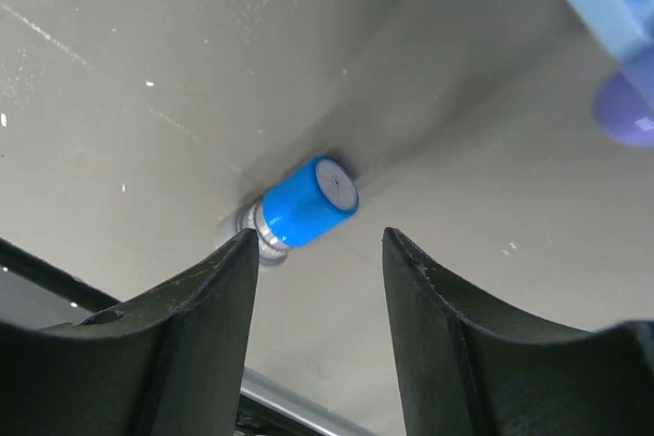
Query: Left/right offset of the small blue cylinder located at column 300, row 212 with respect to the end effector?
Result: Left: 0.008 m
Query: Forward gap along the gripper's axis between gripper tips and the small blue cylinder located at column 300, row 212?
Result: Around 0.014 m
